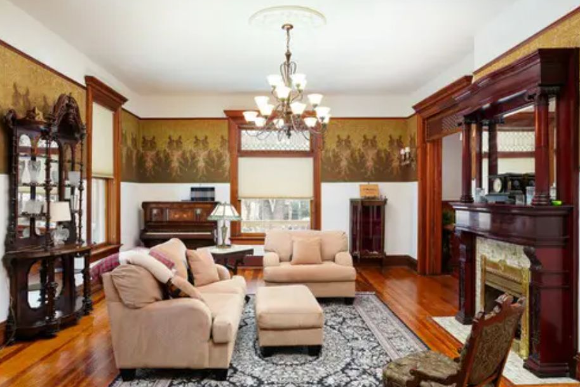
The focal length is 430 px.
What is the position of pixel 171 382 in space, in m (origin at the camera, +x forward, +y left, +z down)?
(3.15, 0.89, 1.42)

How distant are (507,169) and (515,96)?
2.33 ft

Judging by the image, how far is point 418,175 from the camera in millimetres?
7211

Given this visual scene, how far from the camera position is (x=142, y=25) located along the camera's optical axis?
14.6 feet

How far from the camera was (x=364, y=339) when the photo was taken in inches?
160

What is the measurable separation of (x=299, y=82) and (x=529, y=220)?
91.7 inches

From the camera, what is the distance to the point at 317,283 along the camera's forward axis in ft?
17.5

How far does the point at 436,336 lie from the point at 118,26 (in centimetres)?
454

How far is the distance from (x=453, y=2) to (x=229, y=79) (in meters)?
3.58

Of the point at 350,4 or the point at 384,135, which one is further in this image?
the point at 384,135

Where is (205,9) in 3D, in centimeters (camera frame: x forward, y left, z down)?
(405, 80, -175)

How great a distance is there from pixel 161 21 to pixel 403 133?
4.99m

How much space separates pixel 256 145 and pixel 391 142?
2.50 meters

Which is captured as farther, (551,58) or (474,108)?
(474,108)

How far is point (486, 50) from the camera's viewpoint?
14.9ft

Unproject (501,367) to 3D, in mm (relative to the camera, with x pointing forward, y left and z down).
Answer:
(2481, -1221, 1006)

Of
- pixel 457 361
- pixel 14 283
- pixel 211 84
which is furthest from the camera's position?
pixel 211 84

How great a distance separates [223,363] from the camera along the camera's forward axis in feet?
10.4

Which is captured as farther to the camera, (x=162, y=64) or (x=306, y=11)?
(x=162, y=64)

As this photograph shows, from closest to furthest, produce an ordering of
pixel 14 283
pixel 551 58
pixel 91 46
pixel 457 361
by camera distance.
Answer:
pixel 457 361 → pixel 551 58 → pixel 14 283 → pixel 91 46

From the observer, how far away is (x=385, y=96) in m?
7.88

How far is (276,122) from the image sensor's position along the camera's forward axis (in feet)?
15.3

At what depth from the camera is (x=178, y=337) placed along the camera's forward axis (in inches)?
123
